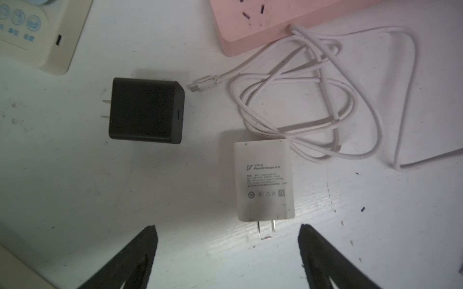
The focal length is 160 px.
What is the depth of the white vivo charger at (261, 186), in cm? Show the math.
True span ≈ 4.5 cm
Edges: (235, 188), (292, 184)
Span in pixels = √((292 - 235)² + (188 - 184)²) = 57 px
Distance = focal length × true span / span in pixels = 160 × 4.5 / 57 = 12.6 cm
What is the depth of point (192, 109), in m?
0.154
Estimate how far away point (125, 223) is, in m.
0.152
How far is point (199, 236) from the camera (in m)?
0.151
